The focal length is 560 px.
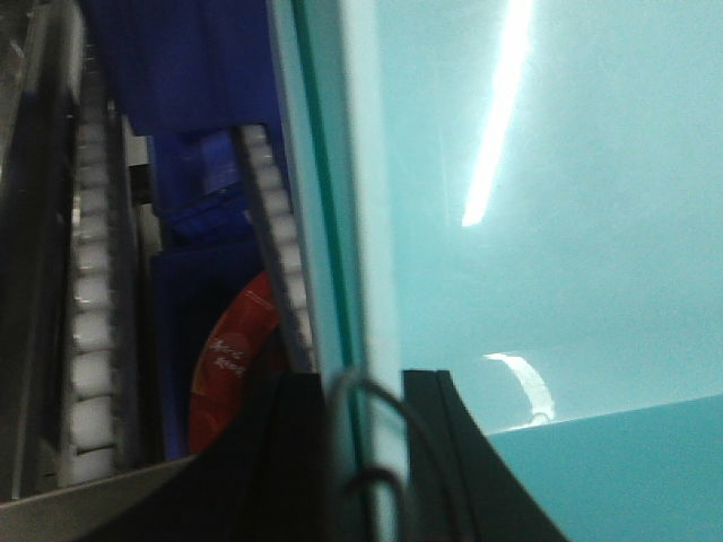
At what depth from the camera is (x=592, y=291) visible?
196 millimetres

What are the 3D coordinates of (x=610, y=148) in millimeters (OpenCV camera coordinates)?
(88, -33, 188)

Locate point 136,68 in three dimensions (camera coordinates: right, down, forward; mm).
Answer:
(-204, -170, 540)

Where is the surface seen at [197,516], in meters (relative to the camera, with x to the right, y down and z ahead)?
(-0.018, 0.033, 0.069)

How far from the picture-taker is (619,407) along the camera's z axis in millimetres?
209

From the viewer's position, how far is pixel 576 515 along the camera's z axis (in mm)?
186

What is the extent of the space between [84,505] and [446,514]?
0.301 metres

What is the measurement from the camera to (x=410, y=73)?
0.169 m

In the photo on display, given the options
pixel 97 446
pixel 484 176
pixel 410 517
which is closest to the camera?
pixel 410 517

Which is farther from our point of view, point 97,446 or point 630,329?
point 97,446

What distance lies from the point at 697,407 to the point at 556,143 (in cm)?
11.7

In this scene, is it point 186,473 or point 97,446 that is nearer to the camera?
point 186,473

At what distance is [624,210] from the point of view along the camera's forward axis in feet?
0.637

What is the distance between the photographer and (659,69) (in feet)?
0.618

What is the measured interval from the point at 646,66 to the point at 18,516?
0.353 metres

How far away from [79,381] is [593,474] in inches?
13.14

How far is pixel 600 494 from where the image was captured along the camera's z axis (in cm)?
19.0

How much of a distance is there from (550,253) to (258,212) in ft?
1.290

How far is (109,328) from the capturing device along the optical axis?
1.417 feet

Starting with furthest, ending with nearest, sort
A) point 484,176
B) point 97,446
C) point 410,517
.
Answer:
point 97,446 → point 484,176 → point 410,517

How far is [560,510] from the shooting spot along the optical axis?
187 millimetres

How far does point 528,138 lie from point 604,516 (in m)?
0.126

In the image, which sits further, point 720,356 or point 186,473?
point 720,356
